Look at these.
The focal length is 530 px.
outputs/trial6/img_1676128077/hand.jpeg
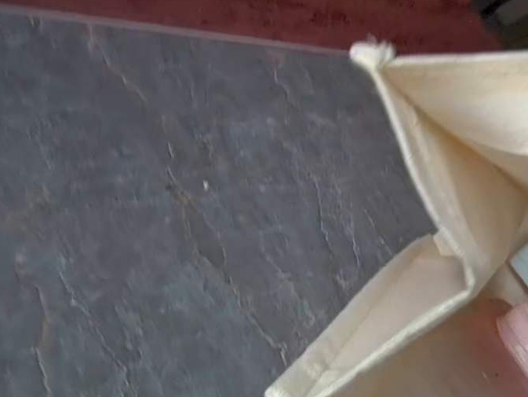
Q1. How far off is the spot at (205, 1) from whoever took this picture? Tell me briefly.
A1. Approximately 57.5 centimetres.

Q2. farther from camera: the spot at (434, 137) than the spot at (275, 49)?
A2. No.

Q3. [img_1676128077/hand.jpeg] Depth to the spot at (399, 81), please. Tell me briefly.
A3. Roughly 15.1 centimetres from the viewpoint.

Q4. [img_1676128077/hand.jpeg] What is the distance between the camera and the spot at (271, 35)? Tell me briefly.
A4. Its depth is about 61.3 centimetres.

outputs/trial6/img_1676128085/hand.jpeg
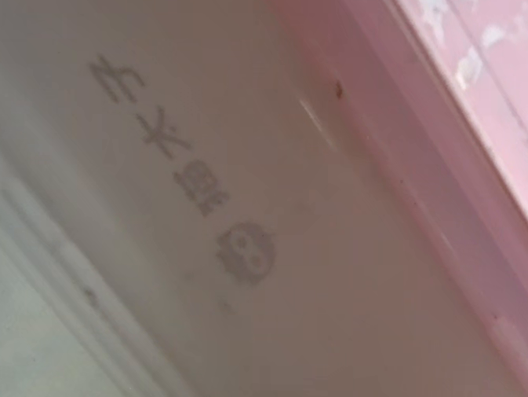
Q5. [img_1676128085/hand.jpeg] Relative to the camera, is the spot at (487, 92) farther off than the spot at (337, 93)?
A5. No.

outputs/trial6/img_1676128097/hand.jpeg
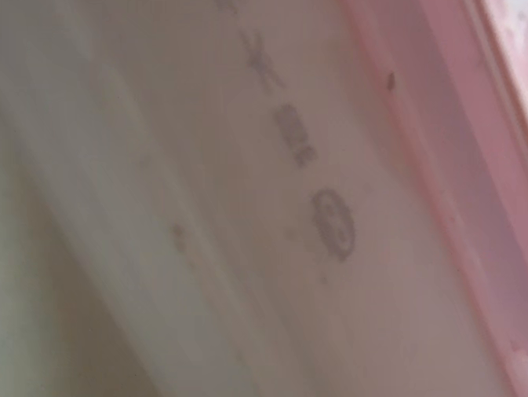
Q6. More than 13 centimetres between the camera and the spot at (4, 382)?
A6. No.

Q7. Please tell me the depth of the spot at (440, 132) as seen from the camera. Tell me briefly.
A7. Estimated at 9.0 centimetres.

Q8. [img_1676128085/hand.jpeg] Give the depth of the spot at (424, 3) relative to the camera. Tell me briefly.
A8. Depth: 8.9 centimetres.

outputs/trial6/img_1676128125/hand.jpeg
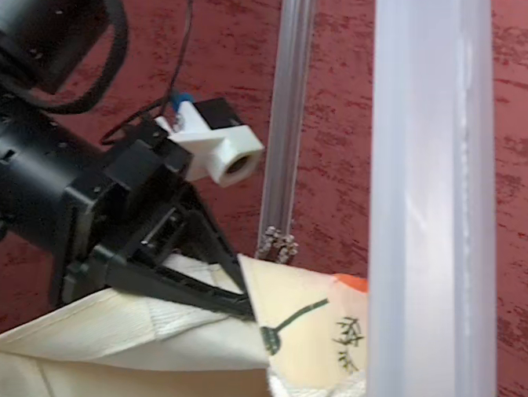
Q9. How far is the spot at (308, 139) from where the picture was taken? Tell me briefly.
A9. 85.1 centimetres or so.

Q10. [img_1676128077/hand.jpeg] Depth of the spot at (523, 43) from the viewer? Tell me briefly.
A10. Its depth is about 15.2 centimetres.

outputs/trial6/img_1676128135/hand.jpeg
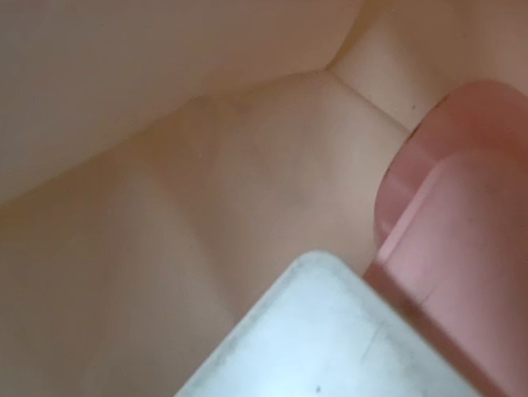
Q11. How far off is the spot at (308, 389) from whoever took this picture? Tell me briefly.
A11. The spot at (308, 389) sits about 11.2 centimetres away.

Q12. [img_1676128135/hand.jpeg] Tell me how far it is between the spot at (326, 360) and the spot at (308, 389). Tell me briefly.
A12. Roughly 0.7 centimetres in a straight line.

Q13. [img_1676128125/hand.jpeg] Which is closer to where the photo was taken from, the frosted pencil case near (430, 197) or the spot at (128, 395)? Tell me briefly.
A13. It looks like the frosted pencil case near (430, 197) is nearer.

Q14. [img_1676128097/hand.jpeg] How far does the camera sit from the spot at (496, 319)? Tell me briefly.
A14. Looks like 9.4 centimetres.

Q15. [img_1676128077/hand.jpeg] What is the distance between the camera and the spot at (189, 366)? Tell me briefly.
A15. That's 33.8 centimetres.

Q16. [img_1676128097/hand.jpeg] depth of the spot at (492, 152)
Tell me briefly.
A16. Roughly 8.6 centimetres.

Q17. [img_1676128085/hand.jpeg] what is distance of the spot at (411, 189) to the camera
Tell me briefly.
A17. I'd say 10.6 centimetres.

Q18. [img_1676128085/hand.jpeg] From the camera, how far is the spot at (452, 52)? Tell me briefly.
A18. Estimated at 8.8 centimetres.

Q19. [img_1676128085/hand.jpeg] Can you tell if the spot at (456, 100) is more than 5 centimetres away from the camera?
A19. Yes.

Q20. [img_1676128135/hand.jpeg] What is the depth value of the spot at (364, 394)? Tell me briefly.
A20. That's 10.8 centimetres.

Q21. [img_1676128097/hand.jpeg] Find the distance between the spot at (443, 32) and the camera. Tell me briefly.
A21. Its depth is about 8.5 centimetres.

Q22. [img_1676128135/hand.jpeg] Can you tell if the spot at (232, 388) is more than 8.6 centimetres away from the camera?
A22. Yes.

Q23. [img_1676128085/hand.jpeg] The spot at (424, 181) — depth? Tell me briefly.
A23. I'd say 10.4 centimetres.

